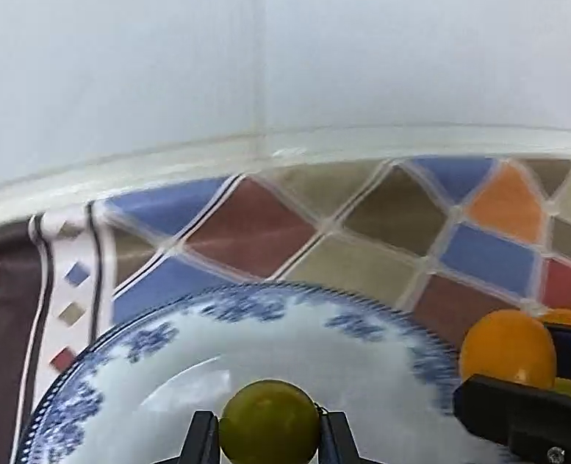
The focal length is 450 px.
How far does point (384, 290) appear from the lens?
27.1 centimetres

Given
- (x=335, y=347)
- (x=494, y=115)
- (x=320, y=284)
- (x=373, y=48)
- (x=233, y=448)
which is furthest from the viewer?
(x=494, y=115)

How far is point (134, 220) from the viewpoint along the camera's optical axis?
11.01 inches

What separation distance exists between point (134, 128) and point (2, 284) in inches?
5.37

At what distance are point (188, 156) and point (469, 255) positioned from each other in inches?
8.22

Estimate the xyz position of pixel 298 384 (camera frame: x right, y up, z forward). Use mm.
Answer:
(7, -72, 207)

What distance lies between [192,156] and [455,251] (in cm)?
19.7

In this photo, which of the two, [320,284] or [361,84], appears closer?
[320,284]

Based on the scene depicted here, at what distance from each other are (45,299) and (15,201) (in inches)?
2.91

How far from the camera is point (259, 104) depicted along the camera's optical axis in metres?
0.301

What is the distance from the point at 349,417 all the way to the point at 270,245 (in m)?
0.141

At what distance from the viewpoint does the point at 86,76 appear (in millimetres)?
252

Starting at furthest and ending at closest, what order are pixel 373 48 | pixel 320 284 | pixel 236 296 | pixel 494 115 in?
pixel 494 115 > pixel 373 48 > pixel 320 284 > pixel 236 296

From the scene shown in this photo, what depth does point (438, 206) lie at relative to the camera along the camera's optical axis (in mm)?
340

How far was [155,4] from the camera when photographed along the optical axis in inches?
9.54

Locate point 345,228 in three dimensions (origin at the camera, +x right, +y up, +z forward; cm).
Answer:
(4.3, 0.3, 32.2)

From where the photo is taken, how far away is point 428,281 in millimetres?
280

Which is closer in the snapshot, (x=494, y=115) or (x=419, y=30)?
(x=419, y=30)

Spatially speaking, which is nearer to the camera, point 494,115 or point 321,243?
point 321,243

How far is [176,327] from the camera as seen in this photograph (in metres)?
0.228

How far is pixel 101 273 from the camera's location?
279mm

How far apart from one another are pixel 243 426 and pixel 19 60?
0.823 feet

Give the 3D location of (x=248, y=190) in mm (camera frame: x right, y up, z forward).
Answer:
(-24, 28, 297)
